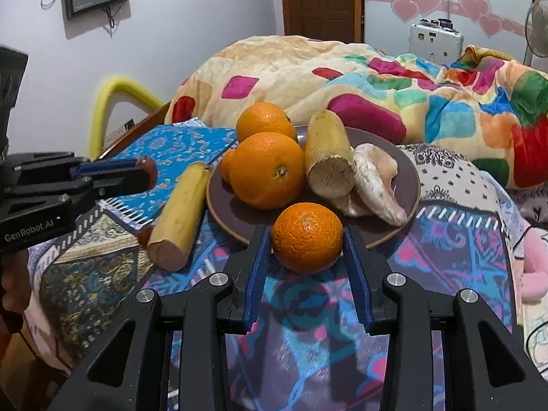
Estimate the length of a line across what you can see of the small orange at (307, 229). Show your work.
Actual size ≈ 3.6 cm
Edge pixels: (307, 202), (307, 274)
Size in pixels = 274 - 202 = 72 px
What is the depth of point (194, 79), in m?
0.68
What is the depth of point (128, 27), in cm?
90.8
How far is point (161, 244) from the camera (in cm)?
14.8
